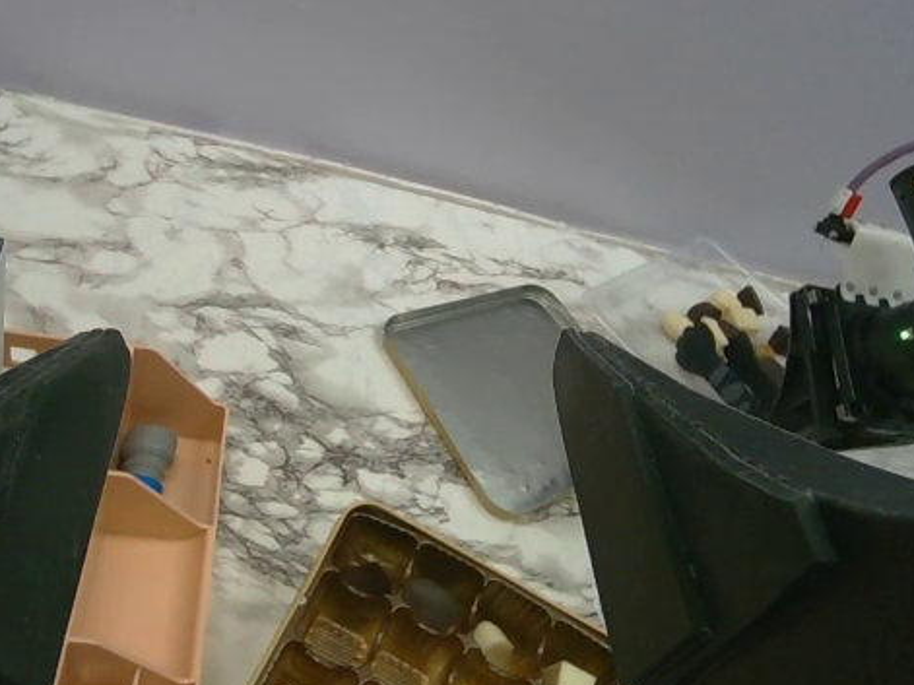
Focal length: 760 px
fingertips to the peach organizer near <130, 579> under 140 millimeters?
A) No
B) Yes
A) No
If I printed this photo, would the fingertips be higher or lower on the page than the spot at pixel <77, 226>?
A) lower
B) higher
A) lower
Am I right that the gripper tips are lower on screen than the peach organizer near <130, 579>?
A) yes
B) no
B) no
